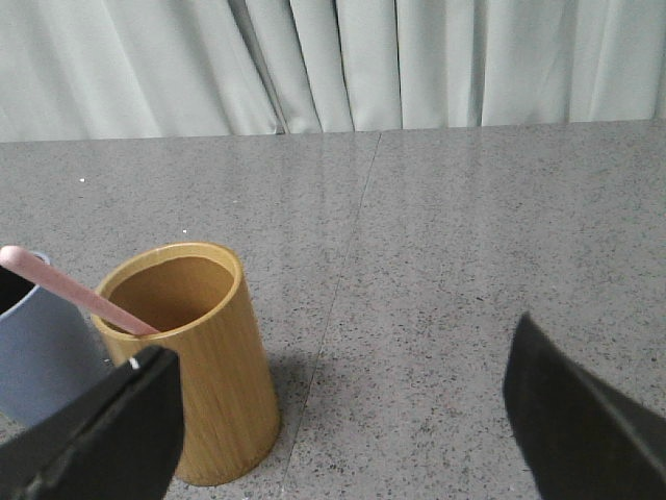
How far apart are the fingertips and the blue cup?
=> 9.9 in
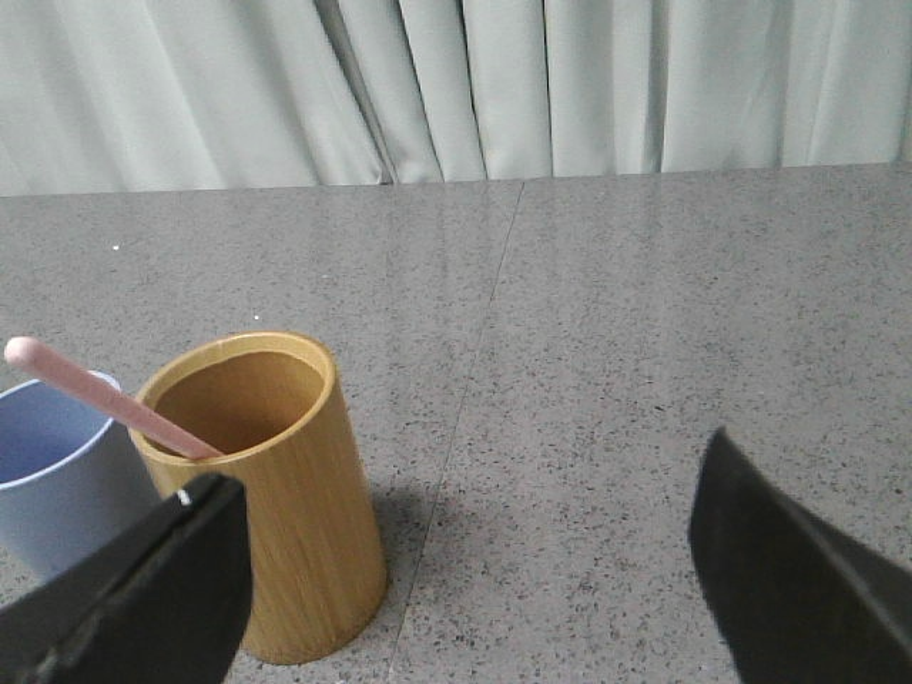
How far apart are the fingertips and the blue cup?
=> 9.8 in
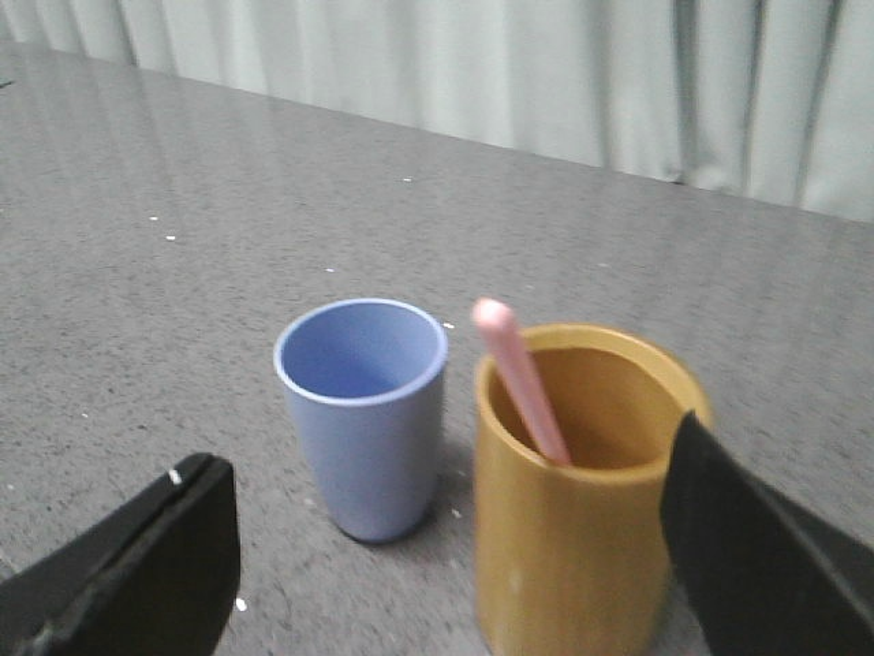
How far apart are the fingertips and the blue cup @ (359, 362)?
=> 9.3 in
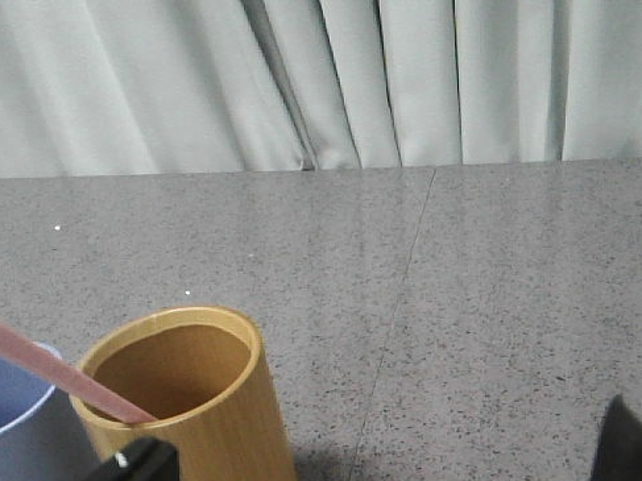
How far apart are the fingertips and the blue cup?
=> 9.8 in
